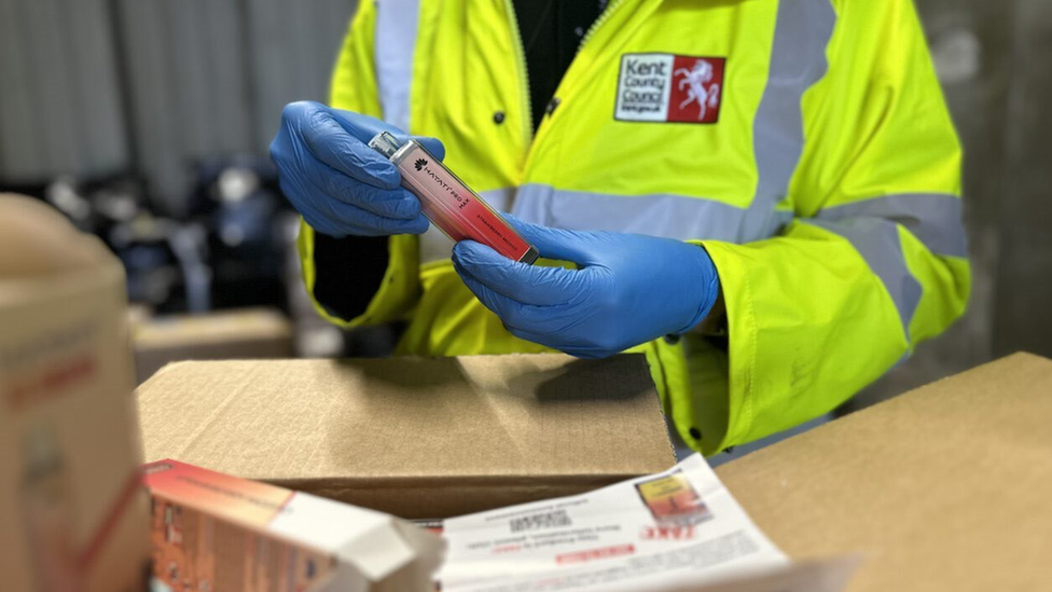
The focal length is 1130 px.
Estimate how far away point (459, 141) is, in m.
0.749
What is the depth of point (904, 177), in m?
0.725
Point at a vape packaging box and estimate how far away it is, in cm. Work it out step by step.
Pixel: (414, 427)
Endpoints: (142, 423), (664, 431)
Span in the image = √((664 − 142)² + (431 − 423)²) = 522 px
Physical span ≈ 25.0 cm
Depth = focal length × physical span ÷ span in the image = 1130 × 25.0 ÷ 522 = 54.1 cm
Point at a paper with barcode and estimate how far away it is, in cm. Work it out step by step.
Pixel: (614, 539)
Endpoints: (446, 555), (838, 588)
Span in the image = √((838 − 446)² + (588 − 555)²) = 393 px
Physical span ≈ 15.8 cm
Depth = focal length × physical span ÷ span in the image = 1130 × 15.8 ÷ 393 = 45.4 cm
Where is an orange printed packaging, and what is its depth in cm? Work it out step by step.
Pixel: (277, 538)
Endpoints: (152, 517), (437, 564)
Span in the image = √((437 − 152)² + (564 − 517)²) = 289 px
Physical span ≈ 10.9 cm
Depth = focal length × physical span ÷ span in the image = 1130 × 10.9 ÷ 289 = 42.6 cm
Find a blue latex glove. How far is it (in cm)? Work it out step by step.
Pixel: (593, 290)
Endpoints: (464, 281), (718, 292)
Span in the image = √((718 − 464)² + (292 − 281)²) = 254 px
Physical span ≈ 13.8 cm
Depth = focal length × physical span ÷ span in the image = 1130 × 13.8 ÷ 254 = 61.4 cm
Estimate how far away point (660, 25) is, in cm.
71.4
